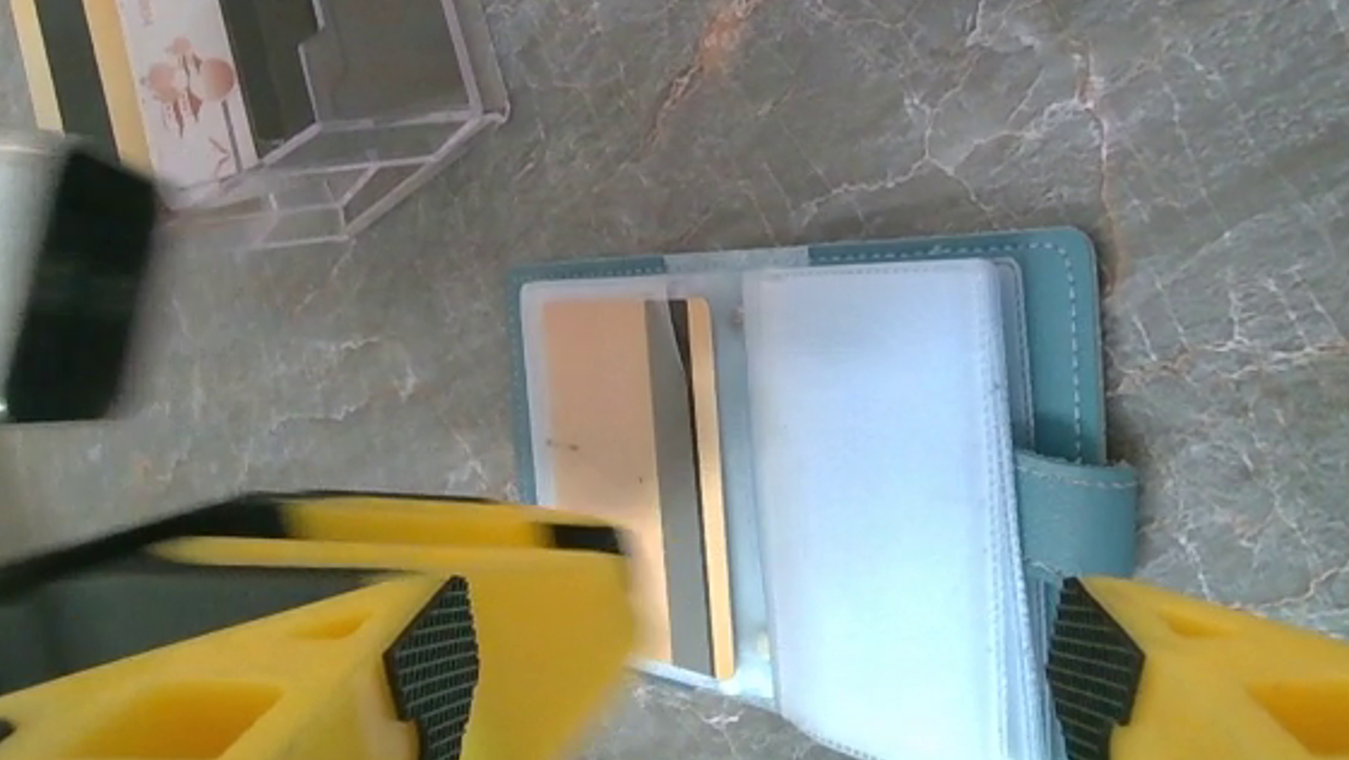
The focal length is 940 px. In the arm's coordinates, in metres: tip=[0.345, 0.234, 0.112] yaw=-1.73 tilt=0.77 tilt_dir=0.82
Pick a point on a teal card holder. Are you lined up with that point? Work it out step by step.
Teal card holder: at (1061, 323)
Going straight down, the gripper lands at: (1066, 456)
Offset right in the picture ≈ -0.003 m
Offset up in the picture ≈ 0.022 m
Picture right, in the arm's axes = (cos(yaw), sin(yaw)) = (cos(-1.73), sin(-1.73)) = (-0.159, -0.987)
Picture up, in the arm's axes = (-sin(yaw), cos(yaw)) = (0.987, -0.159)
Move = offset right × picture right + offset up × picture up = -0.003 × (-0.159, -0.987) + 0.022 × (0.987, -0.159) = (0.022, -0.001) m
Goal = tip + move = (0.345, 0.234) + (0.022, -0.001) = (0.367, 0.233) m
Distance to move = √(0.022² + (-0.001)²) = 0.022 m
Lined up (within 0.02 m)? 0.022 ≥ 0.02, so no
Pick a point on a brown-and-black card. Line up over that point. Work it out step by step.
Brown-and-black card: at (51, 46)
Going straight down, the gripper lands at: (1066, 456)
Offset right in the picture ≈ -0.278 m
Offset up in the picture ≈ 0.091 m
Picture right, in the arm's axes = (cos(yaw), sin(yaw)) = (cos(-1.73), sin(-1.73)) = (-0.159, -0.987)
Picture up, in the arm's axes = (-sin(yaw), cos(yaw)) = (0.987, -0.159)
Move = offset right × picture right + offset up × picture up = -0.278 × (-0.159, -0.987) + 0.091 × (0.987, -0.159) = (0.134, 0.260) m
Goal = tip + move = (0.345, 0.234) + (0.134, 0.260) = (0.479, 0.494) m
Distance to move = √(0.134² + 0.260²) = 0.292 m
Lined up already (within 0.02 m)? 0.292 ≥ 0.02, so no
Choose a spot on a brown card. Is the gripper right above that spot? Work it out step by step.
Brown card: at (592, 443)
Going straight down, the gripper lands at: (1066, 456)
Offset right in the picture ≈ -0.116 m
Offset up in the picture ≈ -0.015 m
Picture right, in the arm's axes = (cos(yaw), sin(yaw)) = (cos(-1.73), sin(-1.73)) = (-0.159, -0.987)
Picture up, in the arm's axes = (-sin(yaw), cos(yaw)) = (0.987, -0.159)
Move = offset right × picture right + offset up × picture up = -0.116 × (-0.159, -0.987) + (-0.015) × (0.987, -0.159) = (0.004, 0.117) m
Goal = tip + move = (0.345, 0.234) + (0.004, 0.117) = (0.349, 0.351) m
Distance to move = √(0.004² + 0.117²) = 0.117 m
Lined up (within 0.02 m)? 0.117 ≥ 0.02, so no
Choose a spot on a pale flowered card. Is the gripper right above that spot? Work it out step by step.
Pale flowered card: at (171, 58)
Going straight down, the gripper lands at: (1066, 456)
Offset right in the picture ≈ -0.241 m
Offset up in the picture ≈ 0.086 m
Picture right, in the arm's axes = (cos(yaw), sin(yaw)) = (cos(-1.73), sin(-1.73)) = (-0.159, -0.987)
Picture up, in the arm's axes = (-sin(yaw), cos(yaw)) = (0.987, -0.159)
Move = offset right × picture right + offset up × picture up = -0.241 × (-0.159, -0.987) + 0.086 × (0.987, -0.159) = (0.123, 0.224) m
Goal = tip + move = (0.345, 0.234) + (0.123, 0.224) = (0.468, 0.458) m
Distance to move = √(0.123² + 0.224²) = 0.256 m
Lined up (within 0.02 m)? 0.256 ≥ 0.02, so no
